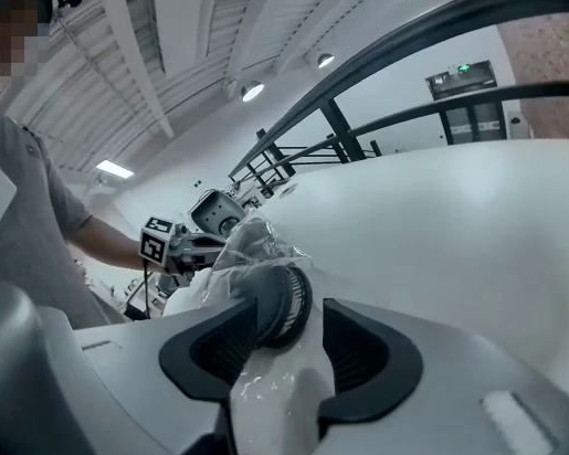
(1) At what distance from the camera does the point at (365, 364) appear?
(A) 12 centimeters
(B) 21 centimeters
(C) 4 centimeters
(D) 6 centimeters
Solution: D
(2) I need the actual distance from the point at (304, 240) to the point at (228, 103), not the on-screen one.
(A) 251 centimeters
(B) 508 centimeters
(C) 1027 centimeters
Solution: B
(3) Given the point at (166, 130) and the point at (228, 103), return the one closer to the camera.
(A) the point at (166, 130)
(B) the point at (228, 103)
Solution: A
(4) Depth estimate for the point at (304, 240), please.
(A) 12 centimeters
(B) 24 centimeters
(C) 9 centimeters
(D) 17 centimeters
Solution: B
